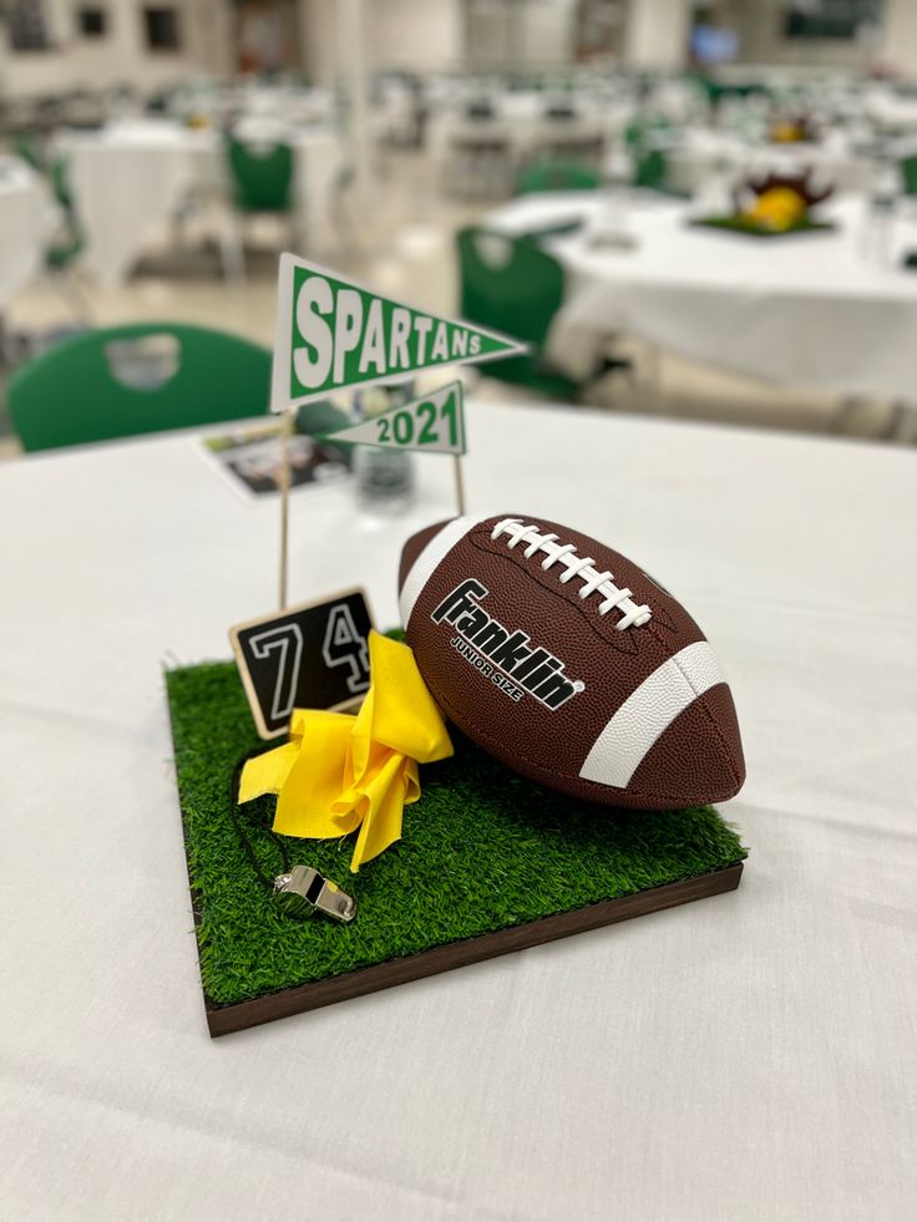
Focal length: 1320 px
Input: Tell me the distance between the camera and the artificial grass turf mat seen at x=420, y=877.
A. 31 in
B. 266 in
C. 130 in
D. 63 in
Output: A. 31 in
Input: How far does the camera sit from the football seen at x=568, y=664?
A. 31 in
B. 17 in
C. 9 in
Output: A. 31 in
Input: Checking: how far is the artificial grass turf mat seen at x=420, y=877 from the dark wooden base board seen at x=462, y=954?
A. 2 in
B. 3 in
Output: A. 2 in
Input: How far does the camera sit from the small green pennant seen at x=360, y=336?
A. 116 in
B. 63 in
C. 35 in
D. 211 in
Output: C. 35 in
